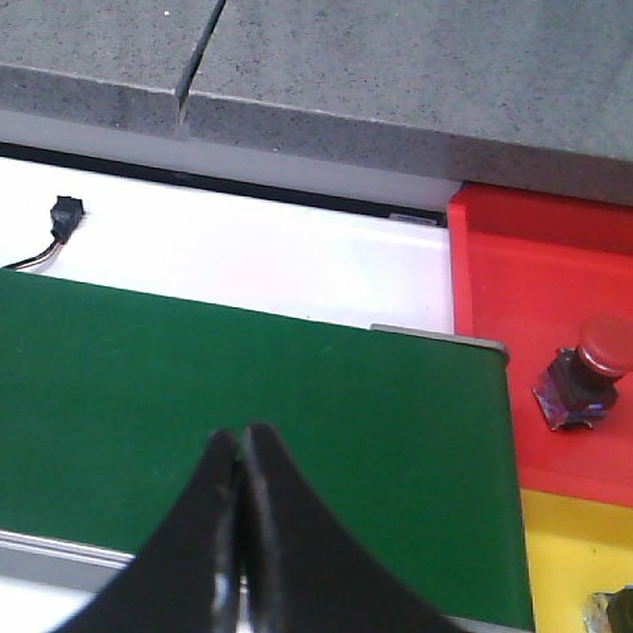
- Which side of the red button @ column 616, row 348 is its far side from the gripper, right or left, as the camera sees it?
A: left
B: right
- B
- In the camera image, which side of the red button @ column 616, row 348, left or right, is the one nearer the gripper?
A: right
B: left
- B
